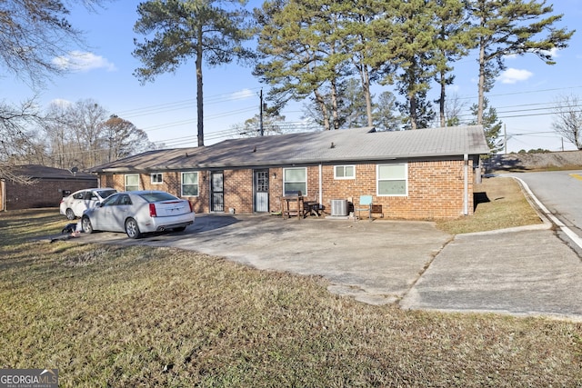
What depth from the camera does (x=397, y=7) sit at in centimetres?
2400

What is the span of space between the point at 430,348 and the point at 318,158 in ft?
38.1

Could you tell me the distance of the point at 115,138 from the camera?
4853 centimetres

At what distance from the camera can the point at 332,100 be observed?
94.6 ft

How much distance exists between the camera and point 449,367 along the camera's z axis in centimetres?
268

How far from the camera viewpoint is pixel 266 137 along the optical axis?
20.9 meters

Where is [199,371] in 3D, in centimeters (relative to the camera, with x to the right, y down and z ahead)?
(-71, 138, 275)

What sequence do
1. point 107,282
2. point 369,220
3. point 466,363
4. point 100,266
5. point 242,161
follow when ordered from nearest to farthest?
point 466,363
point 107,282
point 100,266
point 369,220
point 242,161

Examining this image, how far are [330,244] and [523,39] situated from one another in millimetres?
26343

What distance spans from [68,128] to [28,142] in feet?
5.45

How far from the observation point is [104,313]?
4043 millimetres

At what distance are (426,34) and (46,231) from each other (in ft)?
77.3

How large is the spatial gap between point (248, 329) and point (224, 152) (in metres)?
15.8

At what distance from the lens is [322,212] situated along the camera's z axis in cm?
1446

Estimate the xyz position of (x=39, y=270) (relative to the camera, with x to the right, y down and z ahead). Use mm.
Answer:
(-4446, 1351, 6246)

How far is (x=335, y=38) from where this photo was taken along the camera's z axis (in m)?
24.1

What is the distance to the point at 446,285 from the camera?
4641 millimetres

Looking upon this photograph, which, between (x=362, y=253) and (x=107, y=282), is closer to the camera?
(x=107, y=282)

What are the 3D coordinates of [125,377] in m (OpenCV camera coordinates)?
(-1.25, 1.40, 2.69)

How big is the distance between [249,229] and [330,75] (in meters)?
16.2

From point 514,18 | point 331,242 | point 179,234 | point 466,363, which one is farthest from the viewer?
point 514,18

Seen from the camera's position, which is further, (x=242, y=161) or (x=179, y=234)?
(x=242, y=161)

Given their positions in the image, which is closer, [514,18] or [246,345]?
[246,345]
